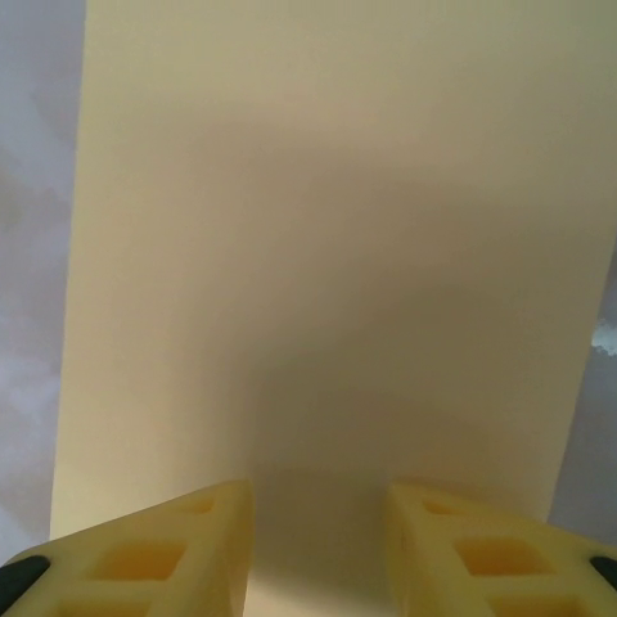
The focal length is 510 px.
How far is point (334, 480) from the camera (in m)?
0.096
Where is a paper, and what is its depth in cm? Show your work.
Pixel: (347, 206)
Endpoints: (70, 281), (594, 318)
Size in pixels = √((594 - 70)² + (318 - 281)²) = 525 px
Physical size ≈ 9.6 cm
Distance = focal length · physical size / size in pixels = 510 · 9.6 / 525 = 9.3 cm
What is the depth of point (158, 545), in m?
0.070
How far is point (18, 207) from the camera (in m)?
0.099
